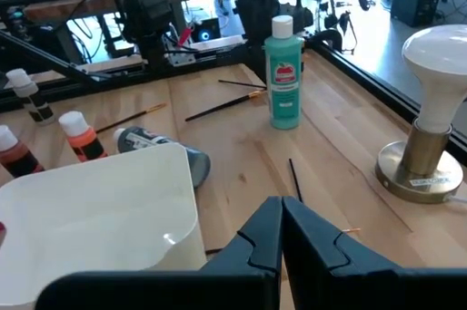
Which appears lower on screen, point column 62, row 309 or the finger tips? point column 62, row 309
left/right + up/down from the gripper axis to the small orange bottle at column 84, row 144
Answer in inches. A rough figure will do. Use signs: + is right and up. (-9, -2)
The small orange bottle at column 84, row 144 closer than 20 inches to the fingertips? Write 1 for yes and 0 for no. 1
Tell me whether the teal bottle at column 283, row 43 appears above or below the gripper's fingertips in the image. above
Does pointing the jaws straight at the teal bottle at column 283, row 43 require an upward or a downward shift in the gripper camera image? up
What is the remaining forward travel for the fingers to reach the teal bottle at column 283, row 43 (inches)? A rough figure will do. 13
